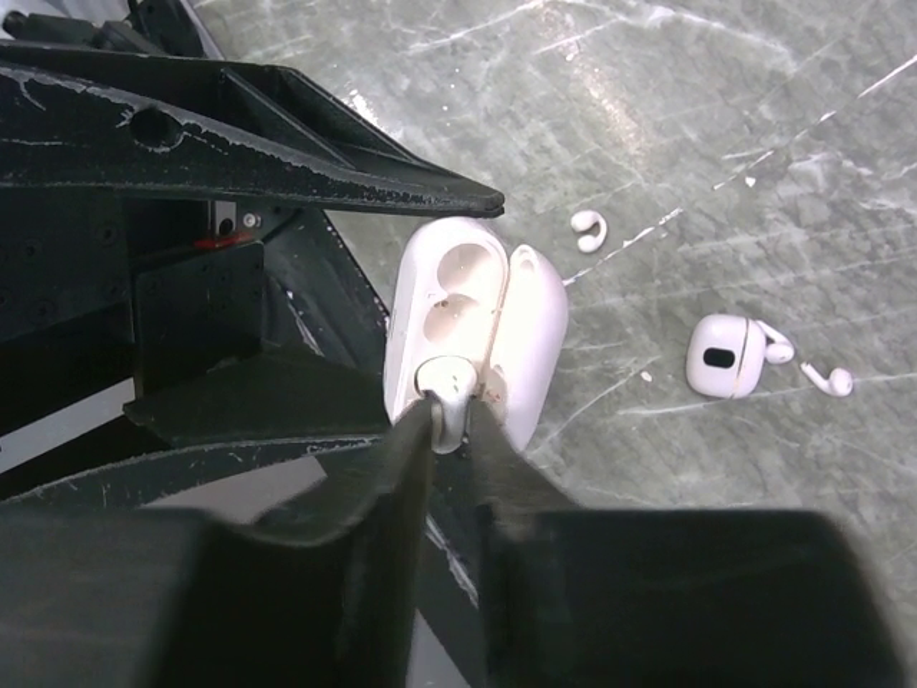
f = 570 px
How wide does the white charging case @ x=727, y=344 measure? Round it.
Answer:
2 in
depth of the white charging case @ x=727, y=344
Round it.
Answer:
14 in
